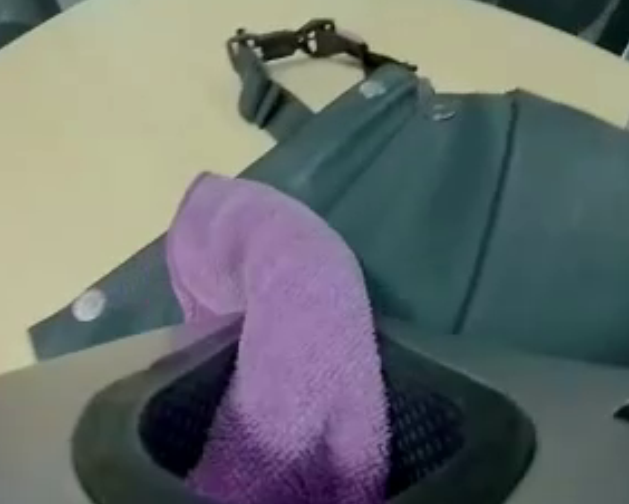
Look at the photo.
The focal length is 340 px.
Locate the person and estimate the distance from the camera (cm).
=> no person in view
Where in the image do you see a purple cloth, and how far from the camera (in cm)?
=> column 282, row 331, 8.1 centimetres
